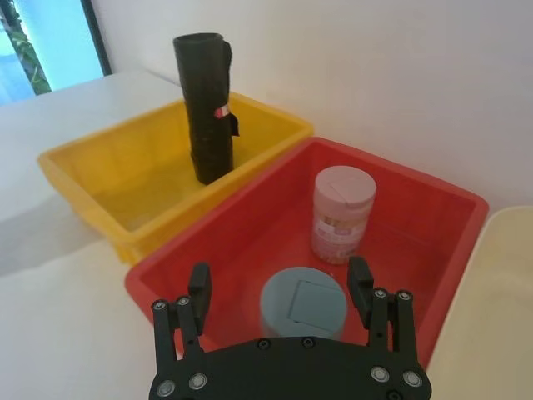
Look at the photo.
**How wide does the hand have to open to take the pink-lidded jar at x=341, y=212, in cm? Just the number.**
4.6

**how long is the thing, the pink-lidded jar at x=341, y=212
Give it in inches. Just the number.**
3.5

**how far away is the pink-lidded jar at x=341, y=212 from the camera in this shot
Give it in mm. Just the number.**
261

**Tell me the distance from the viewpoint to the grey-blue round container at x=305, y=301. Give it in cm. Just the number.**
18.6

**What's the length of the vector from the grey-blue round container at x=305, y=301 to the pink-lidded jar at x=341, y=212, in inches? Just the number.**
3.8

